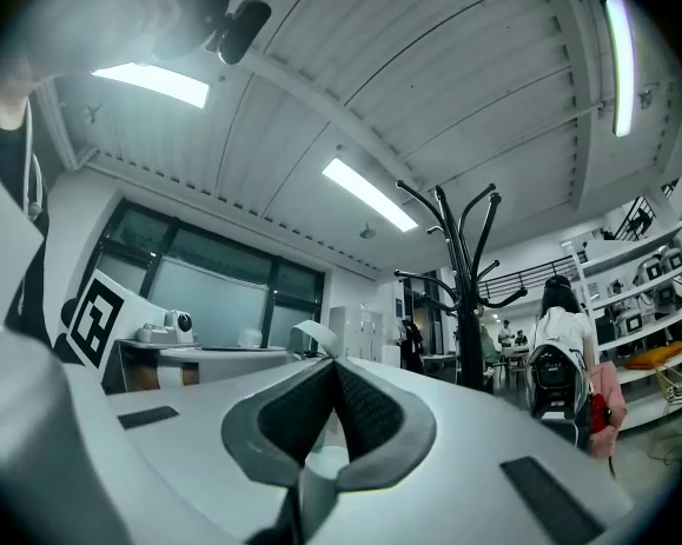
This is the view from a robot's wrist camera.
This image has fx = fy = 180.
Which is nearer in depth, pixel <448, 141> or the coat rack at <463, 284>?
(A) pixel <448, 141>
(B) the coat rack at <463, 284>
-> B
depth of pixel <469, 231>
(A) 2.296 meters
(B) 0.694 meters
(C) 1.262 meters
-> A
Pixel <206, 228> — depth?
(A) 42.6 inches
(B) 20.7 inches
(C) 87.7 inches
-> C
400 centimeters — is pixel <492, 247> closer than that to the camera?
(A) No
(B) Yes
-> B
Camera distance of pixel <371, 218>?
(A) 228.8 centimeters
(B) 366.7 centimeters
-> A
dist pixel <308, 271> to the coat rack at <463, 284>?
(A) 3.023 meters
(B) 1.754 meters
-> A
